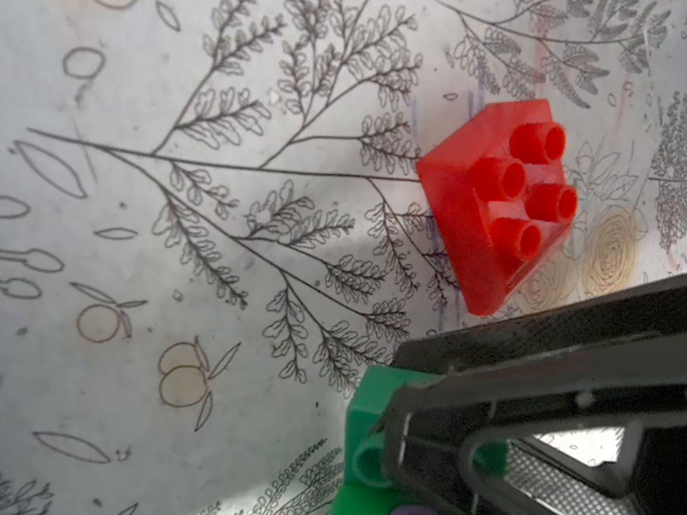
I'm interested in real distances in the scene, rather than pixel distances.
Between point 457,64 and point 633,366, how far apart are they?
87 mm

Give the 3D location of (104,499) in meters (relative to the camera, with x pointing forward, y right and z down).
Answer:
(0.099, -0.047, 0.046)

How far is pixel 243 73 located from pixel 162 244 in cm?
3.5

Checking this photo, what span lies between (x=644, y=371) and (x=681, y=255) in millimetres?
187

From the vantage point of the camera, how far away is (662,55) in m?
0.18

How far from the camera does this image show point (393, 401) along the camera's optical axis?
0.271 ft

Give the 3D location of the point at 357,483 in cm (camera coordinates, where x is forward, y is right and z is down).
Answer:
(9.4, 0.3, 4.2)

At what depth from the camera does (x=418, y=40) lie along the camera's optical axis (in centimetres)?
12.4

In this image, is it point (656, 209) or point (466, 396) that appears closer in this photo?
point (466, 396)

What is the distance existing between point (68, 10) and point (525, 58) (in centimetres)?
11.2

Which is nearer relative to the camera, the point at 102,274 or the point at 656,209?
the point at 102,274

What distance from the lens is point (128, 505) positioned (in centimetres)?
10.2

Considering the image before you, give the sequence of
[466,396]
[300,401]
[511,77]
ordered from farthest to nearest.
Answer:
1. [511,77]
2. [300,401]
3. [466,396]

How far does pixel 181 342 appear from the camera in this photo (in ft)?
0.34

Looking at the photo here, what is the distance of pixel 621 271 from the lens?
0.19m

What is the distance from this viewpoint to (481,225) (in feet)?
0.39

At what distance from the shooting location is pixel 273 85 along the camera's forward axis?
0.11 meters

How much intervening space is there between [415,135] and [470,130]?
1.4 cm

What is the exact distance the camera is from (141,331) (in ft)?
0.33

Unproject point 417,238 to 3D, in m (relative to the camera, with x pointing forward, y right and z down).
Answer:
(0.132, 0.020, -0.004)

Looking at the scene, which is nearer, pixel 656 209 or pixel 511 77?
pixel 511 77

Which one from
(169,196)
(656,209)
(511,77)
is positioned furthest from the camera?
(656,209)

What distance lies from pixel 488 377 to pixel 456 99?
0.08 metres
